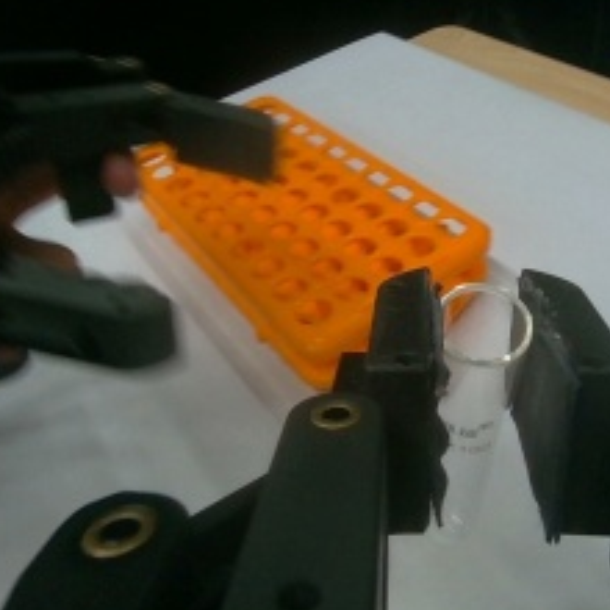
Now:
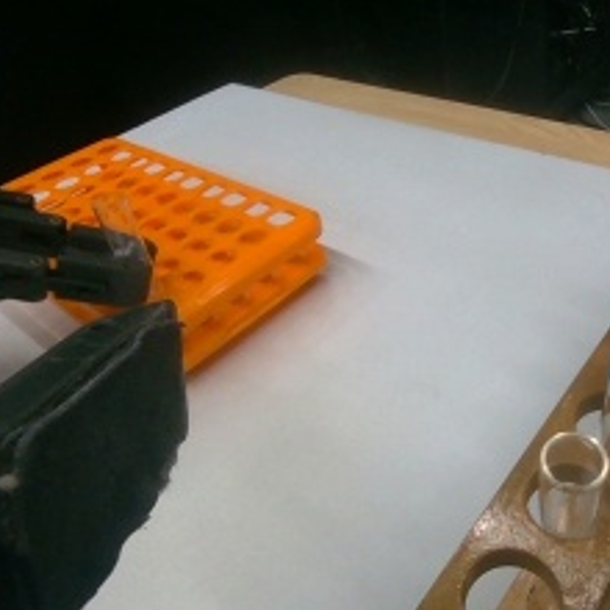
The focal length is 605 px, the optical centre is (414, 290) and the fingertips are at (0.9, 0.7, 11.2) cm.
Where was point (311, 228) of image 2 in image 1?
[482, 244]
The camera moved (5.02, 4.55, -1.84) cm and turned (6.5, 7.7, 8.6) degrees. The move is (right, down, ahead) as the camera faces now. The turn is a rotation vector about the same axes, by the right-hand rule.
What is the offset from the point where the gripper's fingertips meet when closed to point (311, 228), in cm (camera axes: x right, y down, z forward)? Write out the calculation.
In image 1: (482, 244)
Lens distortion: small
With the camera's turn undone = (482, 244) rotated by (-6.5, -7.7, -8.6) degrees = (398, 309)
Shift in x = 398 - 311 = 87 px
Pixels from centre = 398 - 414 = -16 px
Depth = (focal length * move right - pixels from centre * move ahead) / shift = (605 * 5.02 - (-16) * (-1.84)) / 87 = (3037.1 - 29.44) / 87 = 3007.66 / 87 = 34.6 cm
Right of the camera = (x - centre x) * depth / focal length = (311 - 414) * 34.6 / 605 = -5.9 cm
Down from the camera = (y - centre y) * depth / focal length = (228 - 290) * 34.6 / 605 = -3.5 cm
Offset = (right, down, depth) - fingertips = (-5.9, -3.5, 34.6) - (0.9, 0.7, 11.2) = (-6.8, -4.2, 23.4) cm
Between the fingers? no
